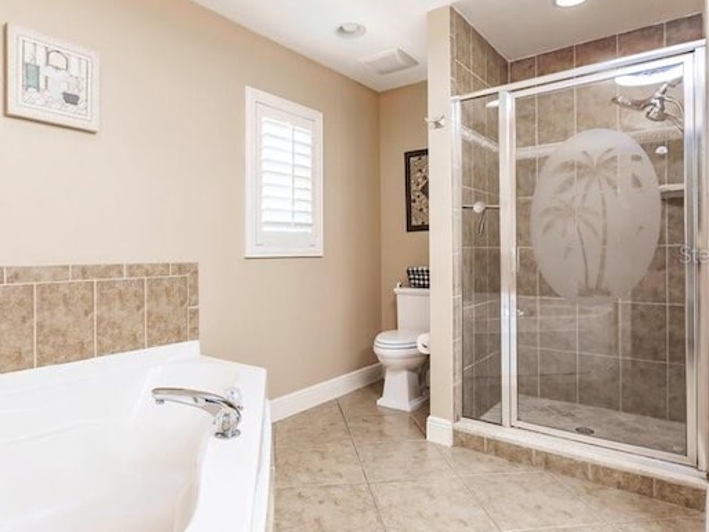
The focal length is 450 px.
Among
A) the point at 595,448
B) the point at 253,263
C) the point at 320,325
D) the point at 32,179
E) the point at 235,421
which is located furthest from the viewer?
the point at 320,325

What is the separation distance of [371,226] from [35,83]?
2.38 metres

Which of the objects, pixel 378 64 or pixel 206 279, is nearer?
pixel 206 279

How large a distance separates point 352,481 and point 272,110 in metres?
2.10

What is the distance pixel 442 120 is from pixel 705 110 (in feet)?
3.72

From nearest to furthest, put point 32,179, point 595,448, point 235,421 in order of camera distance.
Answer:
point 235,421 → point 32,179 → point 595,448

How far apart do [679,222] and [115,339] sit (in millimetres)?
2483

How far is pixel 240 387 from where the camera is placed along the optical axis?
174 cm

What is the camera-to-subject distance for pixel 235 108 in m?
2.51

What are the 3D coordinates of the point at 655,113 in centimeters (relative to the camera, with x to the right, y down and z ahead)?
(135, -68, 203)

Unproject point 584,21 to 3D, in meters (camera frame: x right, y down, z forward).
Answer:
(1.32, -1.41, 2.59)

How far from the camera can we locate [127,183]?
6.64ft

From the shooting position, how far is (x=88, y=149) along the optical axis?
189cm

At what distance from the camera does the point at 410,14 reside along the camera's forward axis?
2.46 m

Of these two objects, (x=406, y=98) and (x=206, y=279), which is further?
(x=406, y=98)

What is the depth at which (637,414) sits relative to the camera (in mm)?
2394

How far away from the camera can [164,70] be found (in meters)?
2.17

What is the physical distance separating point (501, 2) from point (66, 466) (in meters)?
2.92

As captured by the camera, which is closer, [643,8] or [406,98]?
[643,8]

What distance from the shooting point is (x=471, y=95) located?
238 cm

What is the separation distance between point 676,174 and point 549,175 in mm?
518

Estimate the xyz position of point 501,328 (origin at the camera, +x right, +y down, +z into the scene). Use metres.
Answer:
(0.78, 0.33, 2.42)

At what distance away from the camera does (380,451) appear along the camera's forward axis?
2.37 meters
